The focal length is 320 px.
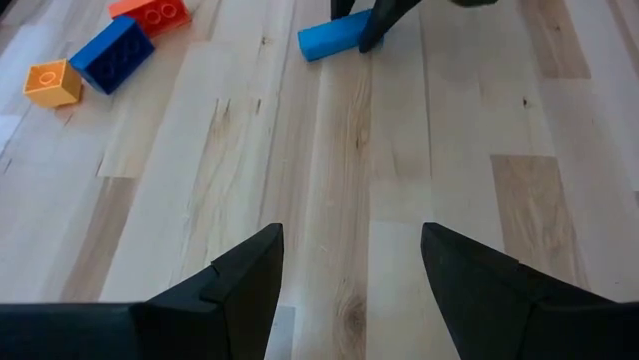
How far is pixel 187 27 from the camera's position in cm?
32.4

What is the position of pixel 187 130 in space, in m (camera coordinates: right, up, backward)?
(-0.109, 0.041, -0.266)

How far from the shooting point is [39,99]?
276 mm

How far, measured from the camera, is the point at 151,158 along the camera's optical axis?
0.843ft

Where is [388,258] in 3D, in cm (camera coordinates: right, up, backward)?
(4.5, -5.1, -20.9)

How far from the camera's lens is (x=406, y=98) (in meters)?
0.27

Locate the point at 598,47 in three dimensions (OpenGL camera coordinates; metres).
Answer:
(0.238, 0.113, -0.273)

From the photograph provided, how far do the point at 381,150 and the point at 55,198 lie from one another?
0.25 meters

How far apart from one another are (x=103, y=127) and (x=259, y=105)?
135 mm

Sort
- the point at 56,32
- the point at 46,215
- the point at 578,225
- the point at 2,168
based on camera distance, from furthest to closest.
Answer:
the point at 56,32
the point at 2,168
the point at 46,215
the point at 578,225

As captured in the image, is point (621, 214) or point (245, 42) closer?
point (621, 214)

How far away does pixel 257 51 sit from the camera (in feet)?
0.99

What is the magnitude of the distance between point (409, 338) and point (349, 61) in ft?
0.73

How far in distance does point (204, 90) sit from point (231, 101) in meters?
0.03

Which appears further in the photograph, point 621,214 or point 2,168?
point 2,168

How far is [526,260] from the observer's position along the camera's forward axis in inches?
7.91

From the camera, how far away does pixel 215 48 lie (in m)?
0.31

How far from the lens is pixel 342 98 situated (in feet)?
0.88

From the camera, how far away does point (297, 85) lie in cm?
27.9

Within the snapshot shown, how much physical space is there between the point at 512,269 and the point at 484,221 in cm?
15.8

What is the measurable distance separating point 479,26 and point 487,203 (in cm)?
17.7

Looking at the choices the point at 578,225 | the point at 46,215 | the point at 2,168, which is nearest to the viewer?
the point at 578,225
